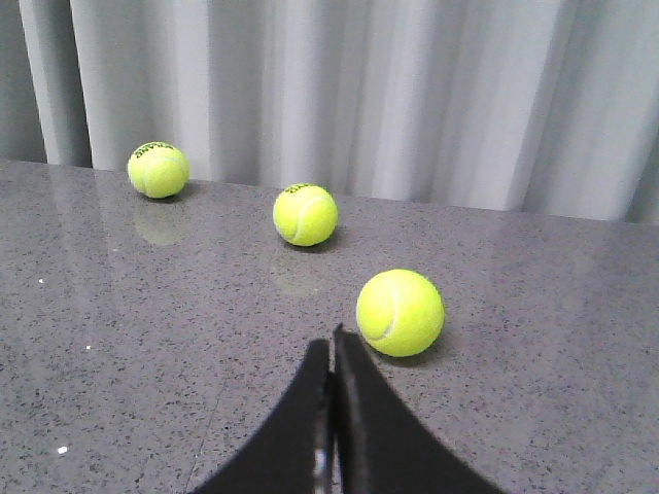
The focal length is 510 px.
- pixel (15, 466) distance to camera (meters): 0.291
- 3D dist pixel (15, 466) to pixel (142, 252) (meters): 0.247
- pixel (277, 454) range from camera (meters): 0.070
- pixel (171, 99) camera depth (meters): 0.659
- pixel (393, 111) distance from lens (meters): 0.637
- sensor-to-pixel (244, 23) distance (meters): 0.611
